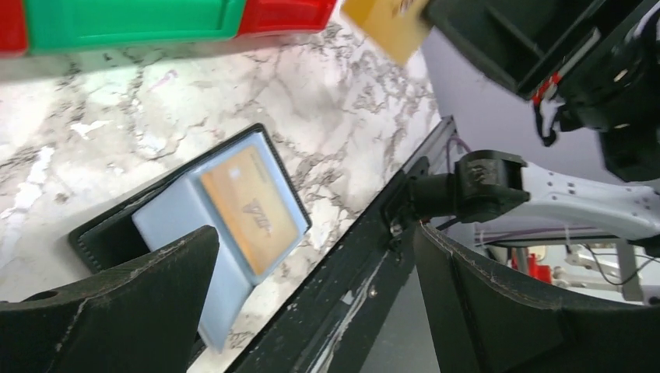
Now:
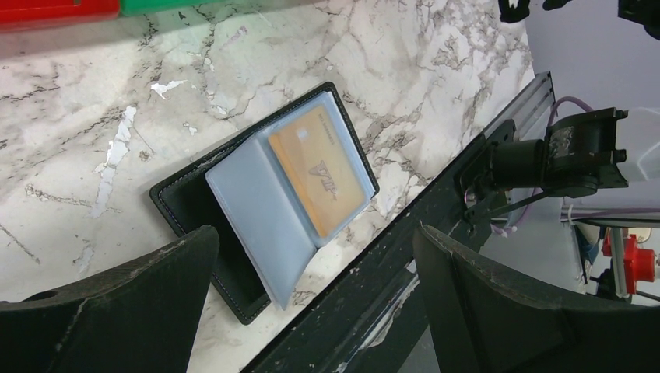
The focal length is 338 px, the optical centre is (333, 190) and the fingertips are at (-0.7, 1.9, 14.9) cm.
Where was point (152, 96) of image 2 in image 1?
[72, 136]
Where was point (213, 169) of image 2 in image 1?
[141, 209]
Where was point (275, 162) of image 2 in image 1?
[208, 201]
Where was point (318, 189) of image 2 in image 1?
[252, 227]
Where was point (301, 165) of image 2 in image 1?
[234, 204]
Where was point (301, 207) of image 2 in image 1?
[235, 245]
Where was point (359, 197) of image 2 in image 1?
[292, 233]
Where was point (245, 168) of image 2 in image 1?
[176, 208]
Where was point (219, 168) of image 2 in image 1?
[148, 208]
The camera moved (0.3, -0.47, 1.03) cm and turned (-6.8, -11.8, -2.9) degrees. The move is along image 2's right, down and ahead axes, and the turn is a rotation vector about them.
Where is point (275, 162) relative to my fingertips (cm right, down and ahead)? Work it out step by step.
Same point in image 1: (208, 201)
Lens distortion: small
With the camera's turn undone = (208, 201) rotated by (6.8, 11.8, 2.9) degrees = (283, 157)
Parallax in x = 283 − 275 = 8 px, too small to triangulate
Depth ≈ 22.4 cm
Right of the camera = (x − centre x) × depth ÷ focal length = (275 − 333) × 22.4 ÷ 338 = -3.8 cm
Down from the camera = (y − centre y) × depth ÷ focal length = (162 − 190) × 22.4 ÷ 338 = -1.9 cm
From the fingertips = (right, down, depth) − fingertips = (-3.8, -1.9, 22.4) − (-0.7, 1.9, 14.9) = (-3.1, -3.8, 7.5) cm
Between the fingers? no
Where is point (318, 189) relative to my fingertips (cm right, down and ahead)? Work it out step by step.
Same point in image 1: (252, 227)
Lens distortion: small
With the camera's turn undone = (252, 227) rotated by (6.8, 11.8, 2.9) degrees = (323, 184)
Parallax in x = 323 − 318 = 5 px, too small to triangulate
Depth ≈ 24.7 cm
Right of the camera = (x − centre x) × depth ÷ focal length = (318 − 333) × 24.7 ÷ 338 = -1.1 cm
Down from the camera = (y − centre y) × depth ÷ focal length = (189 − 190) × 24.7 ÷ 338 = -0.1 cm
From the fingertips = (right, down, depth) − fingertips = (-1.1, -0.1, 24.7) − (-0.7, 1.9, 14.9) = (-0.4, -2.0, 9.8) cm
Between the fingers? no
